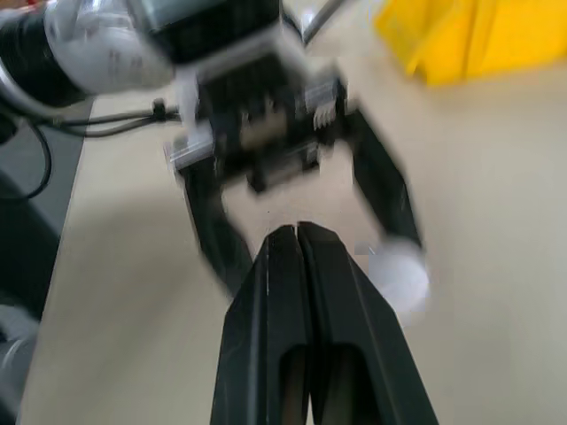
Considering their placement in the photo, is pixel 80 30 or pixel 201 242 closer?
pixel 201 242

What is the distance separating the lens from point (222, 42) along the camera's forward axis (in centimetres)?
13.8

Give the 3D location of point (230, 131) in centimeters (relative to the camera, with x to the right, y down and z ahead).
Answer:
(-1.8, -3.1, 13.5)

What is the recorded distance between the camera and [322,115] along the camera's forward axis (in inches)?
5.66

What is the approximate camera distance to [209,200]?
0.449 feet

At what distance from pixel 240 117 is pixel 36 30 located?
16.3cm

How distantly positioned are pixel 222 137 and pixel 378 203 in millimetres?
67

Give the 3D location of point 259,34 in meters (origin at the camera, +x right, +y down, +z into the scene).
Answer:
(-0.007, -0.072, 0.141)

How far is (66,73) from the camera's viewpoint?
0.715 ft

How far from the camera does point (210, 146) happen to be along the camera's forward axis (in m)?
0.139

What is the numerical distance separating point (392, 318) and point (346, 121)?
103mm

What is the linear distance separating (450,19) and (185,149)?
261mm

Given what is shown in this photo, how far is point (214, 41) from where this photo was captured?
0.447 feet

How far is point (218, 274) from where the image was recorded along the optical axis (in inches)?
5.18

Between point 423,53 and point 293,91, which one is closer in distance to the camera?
point 293,91

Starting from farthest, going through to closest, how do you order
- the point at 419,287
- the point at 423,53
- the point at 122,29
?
1. the point at 423,53
2. the point at 122,29
3. the point at 419,287

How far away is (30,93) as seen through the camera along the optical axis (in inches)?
9.00

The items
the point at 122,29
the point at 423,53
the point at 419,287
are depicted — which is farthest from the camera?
the point at 423,53

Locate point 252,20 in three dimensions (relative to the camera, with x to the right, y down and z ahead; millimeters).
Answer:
(-9, -73, 133)

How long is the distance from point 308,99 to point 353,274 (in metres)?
0.088

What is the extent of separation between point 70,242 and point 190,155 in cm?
19.1

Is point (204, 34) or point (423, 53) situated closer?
point (204, 34)

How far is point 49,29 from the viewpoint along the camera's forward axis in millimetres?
203
